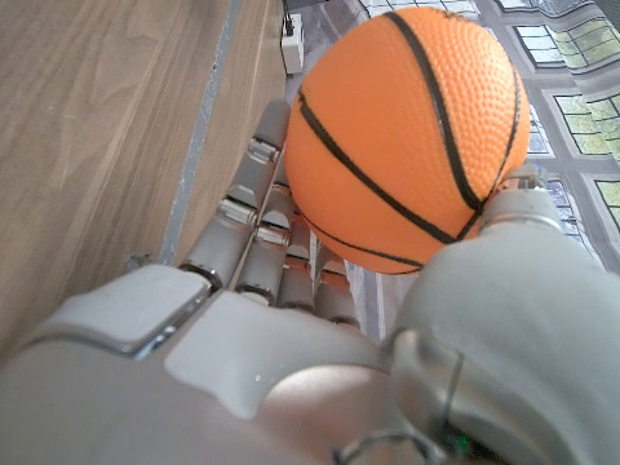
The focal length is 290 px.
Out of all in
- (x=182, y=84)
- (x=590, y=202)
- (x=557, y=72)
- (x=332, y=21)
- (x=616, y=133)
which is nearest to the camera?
(x=182, y=84)

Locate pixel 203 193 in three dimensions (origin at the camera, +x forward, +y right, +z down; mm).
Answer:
(320, -114, -39)

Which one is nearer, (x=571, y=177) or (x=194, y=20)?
(x=194, y=20)

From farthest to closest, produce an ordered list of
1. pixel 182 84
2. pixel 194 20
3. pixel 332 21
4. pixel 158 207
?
1. pixel 332 21
2. pixel 194 20
3. pixel 182 84
4. pixel 158 207

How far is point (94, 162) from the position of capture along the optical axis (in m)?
0.191

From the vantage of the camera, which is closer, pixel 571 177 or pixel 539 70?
pixel 571 177

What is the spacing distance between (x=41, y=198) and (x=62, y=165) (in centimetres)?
2.2

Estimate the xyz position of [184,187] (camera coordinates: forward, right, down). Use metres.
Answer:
(0.285, -0.119, -0.039)

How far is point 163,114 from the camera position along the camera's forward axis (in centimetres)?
26.4

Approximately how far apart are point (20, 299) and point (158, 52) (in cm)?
20.9

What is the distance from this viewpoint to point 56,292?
6.37 inches

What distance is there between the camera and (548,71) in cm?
67.7

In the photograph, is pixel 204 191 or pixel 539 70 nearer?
pixel 204 191

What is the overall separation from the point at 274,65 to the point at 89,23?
0.528 m

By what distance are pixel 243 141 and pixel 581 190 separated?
2.038ft

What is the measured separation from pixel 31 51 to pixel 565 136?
2.643 ft

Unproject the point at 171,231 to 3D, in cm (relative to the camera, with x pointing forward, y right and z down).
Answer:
(26.2, -12.1, 0.0)

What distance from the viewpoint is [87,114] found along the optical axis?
0.189 meters

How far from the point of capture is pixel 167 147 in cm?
26.6

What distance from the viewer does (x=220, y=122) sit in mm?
374

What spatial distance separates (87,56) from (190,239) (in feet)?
0.485

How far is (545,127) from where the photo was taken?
0.593 m

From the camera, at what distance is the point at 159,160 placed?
0.253 m
